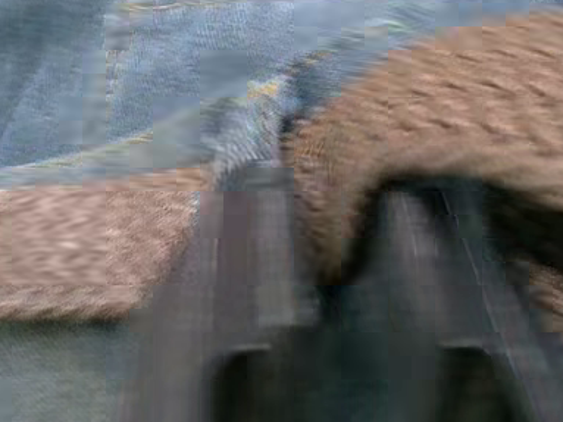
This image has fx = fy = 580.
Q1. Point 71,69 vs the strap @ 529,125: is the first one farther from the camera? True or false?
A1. true

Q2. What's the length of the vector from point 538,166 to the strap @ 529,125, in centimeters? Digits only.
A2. 0.5

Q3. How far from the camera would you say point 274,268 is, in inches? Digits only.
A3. 2.6

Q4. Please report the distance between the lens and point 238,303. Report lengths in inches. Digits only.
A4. 2.5

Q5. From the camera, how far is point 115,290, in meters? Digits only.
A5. 0.097

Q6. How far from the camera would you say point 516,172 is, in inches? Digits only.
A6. 2.5

